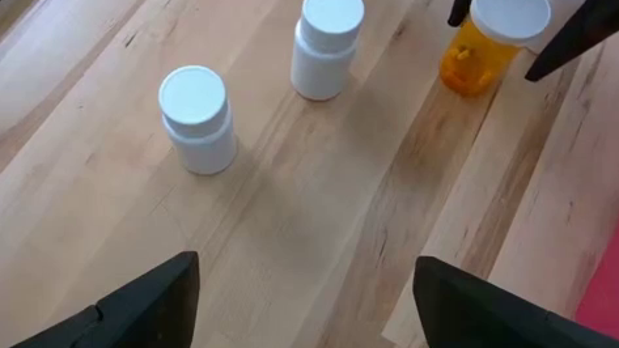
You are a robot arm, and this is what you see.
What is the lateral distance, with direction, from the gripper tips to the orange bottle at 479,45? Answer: It comes to 11.6 centimetres to the right.
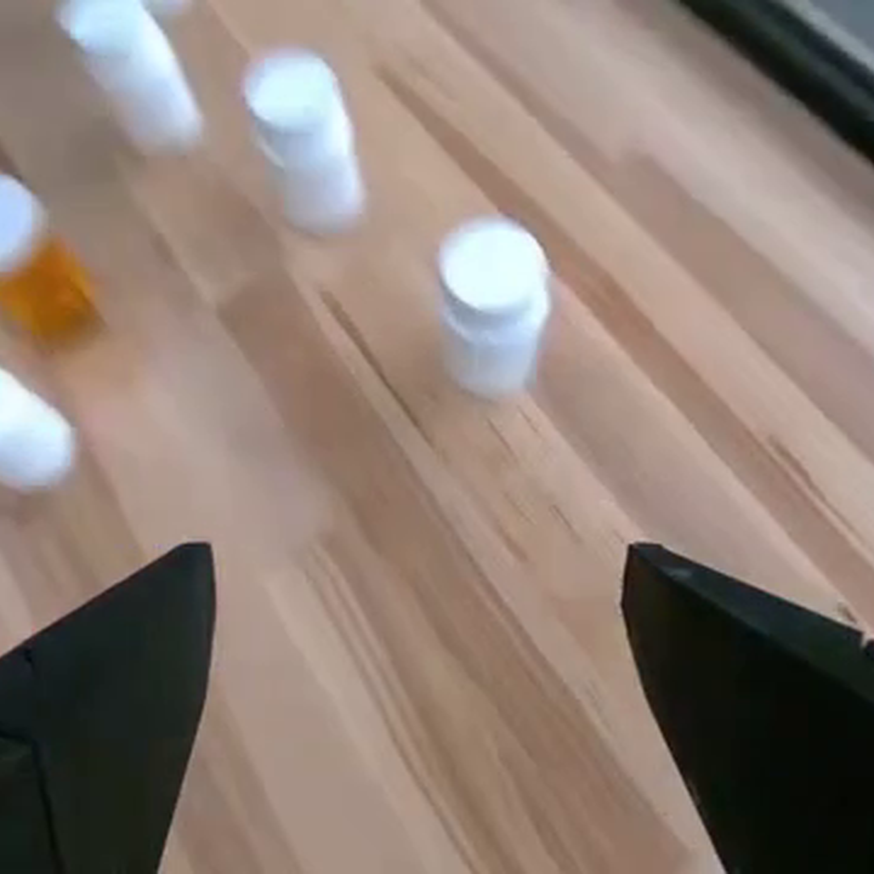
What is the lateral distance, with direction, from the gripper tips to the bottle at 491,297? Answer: It comes to 3.5 centimetres to the right.
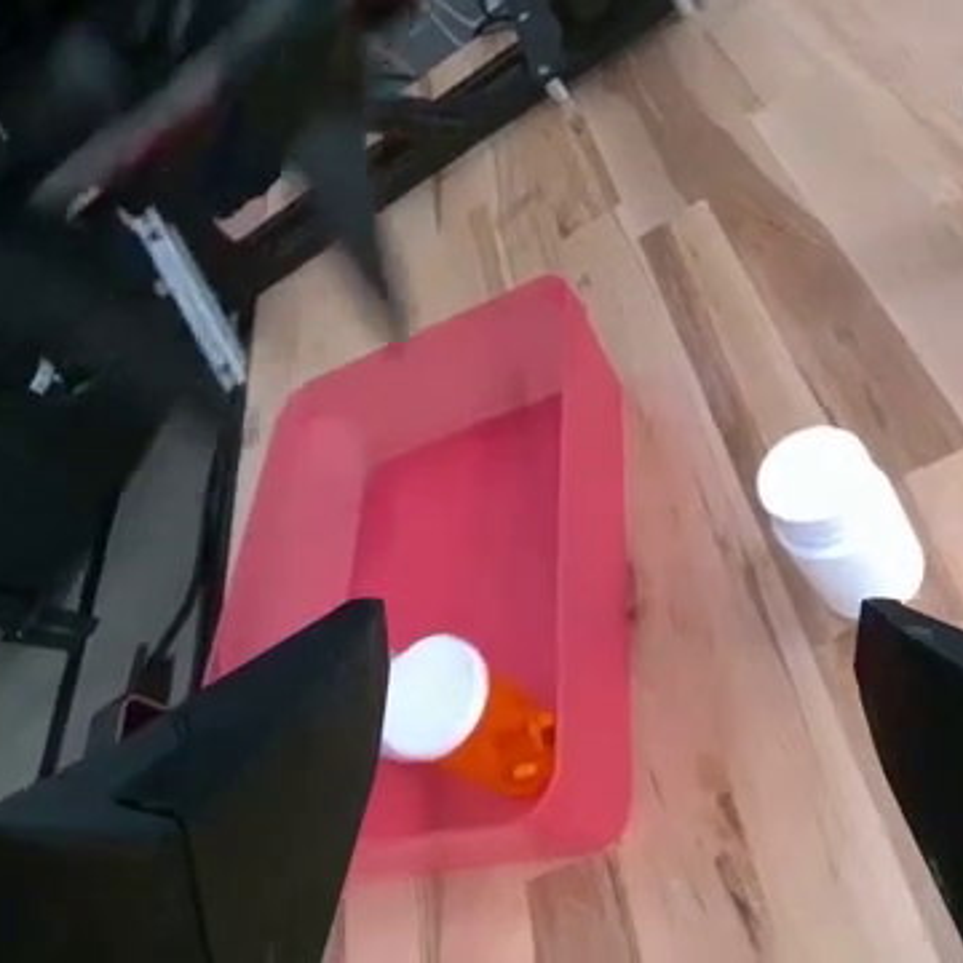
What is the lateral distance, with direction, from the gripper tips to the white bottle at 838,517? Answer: It comes to 7.6 centimetres to the right.
